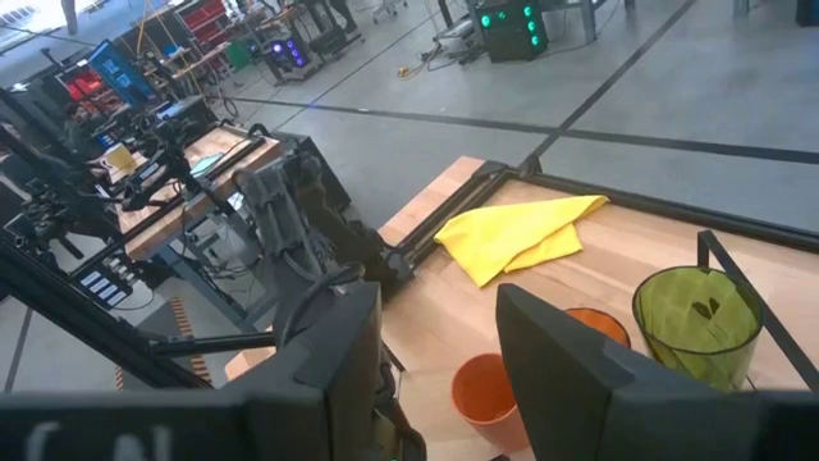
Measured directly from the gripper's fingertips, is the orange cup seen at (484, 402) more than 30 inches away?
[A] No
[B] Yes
[A]
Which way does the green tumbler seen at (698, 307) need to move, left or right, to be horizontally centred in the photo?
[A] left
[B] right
[A]
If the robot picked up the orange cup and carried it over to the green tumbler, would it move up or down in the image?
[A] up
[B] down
[A]
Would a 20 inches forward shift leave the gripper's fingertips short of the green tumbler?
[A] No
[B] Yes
[A]
